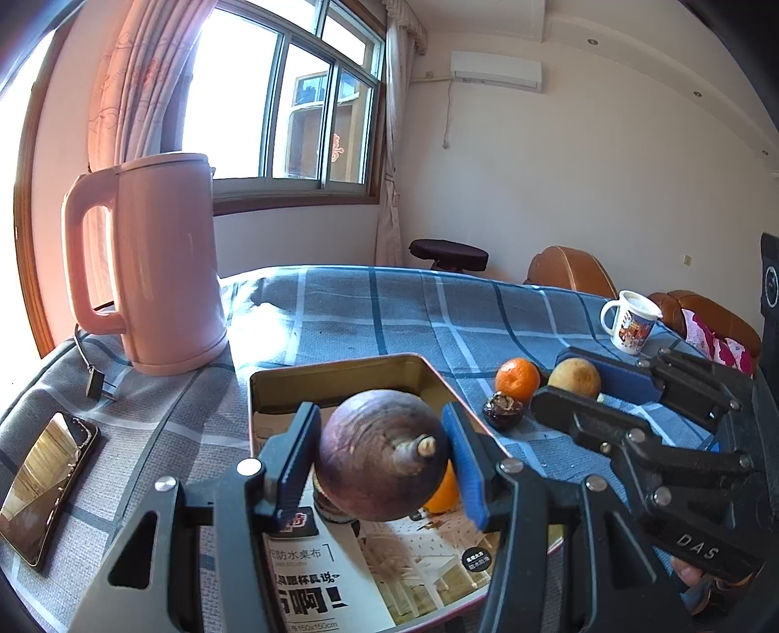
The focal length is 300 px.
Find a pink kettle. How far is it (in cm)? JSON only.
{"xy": [156, 263], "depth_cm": 22.4}
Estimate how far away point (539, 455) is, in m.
0.21
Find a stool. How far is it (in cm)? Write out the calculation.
Location: (448, 251)
Edges: (409, 252), (488, 260)
Size in pixels = √((488 − 409)² + (260 − 252)²) = 79 px
Real size ≈ 57.5 cm
Distance = focal length × real size / size in pixels = 300 × 57.5 / 79 = 218.4 cm
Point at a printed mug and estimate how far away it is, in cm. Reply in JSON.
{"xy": [633, 324], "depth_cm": 39.3}
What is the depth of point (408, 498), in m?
0.09
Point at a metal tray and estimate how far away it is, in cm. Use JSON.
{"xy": [341, 375], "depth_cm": 24.7}
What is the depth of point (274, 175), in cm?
132.8
